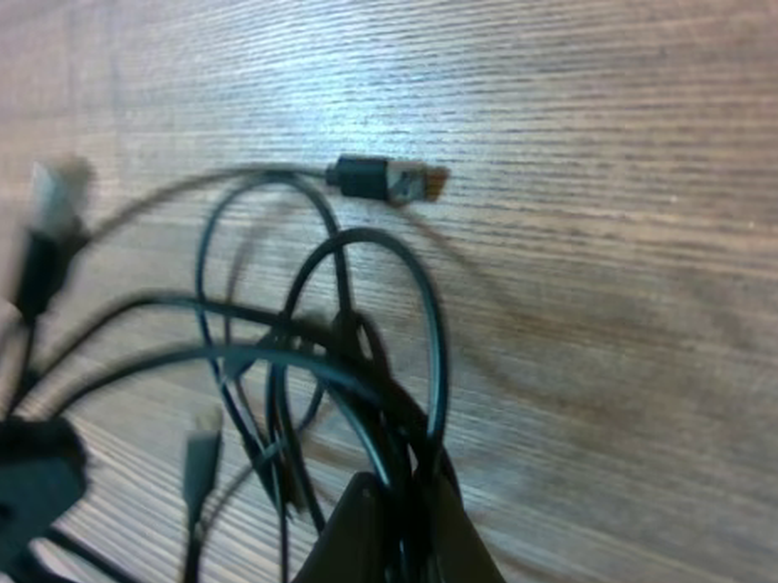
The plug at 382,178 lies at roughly 186 millimeters from the camera.
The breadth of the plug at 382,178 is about 14 millimeters.
